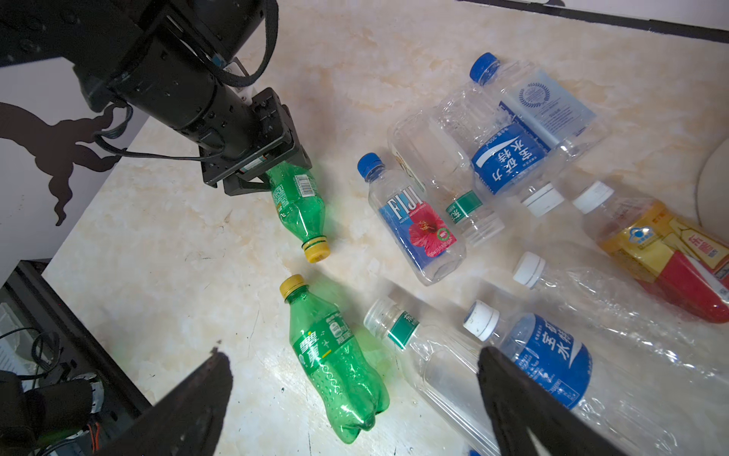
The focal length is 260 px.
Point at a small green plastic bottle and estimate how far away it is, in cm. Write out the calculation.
Position in the image: (300, 205)
Edge pixels: (281, 220), (324, 202)
Apparent size = sqrt((324 - 281)^2 + (220 - 202)^2) = 47 px
True size: about 5.5 cm
Distance from the camera = focal length * true size / apparent size = 260 * 5.5 / 47 = 30.4 cm
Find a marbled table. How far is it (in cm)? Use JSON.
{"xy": [158, 257], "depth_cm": 40.4}
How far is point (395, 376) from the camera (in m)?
0.28
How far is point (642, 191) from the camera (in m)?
0.28
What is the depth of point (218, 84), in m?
0.21
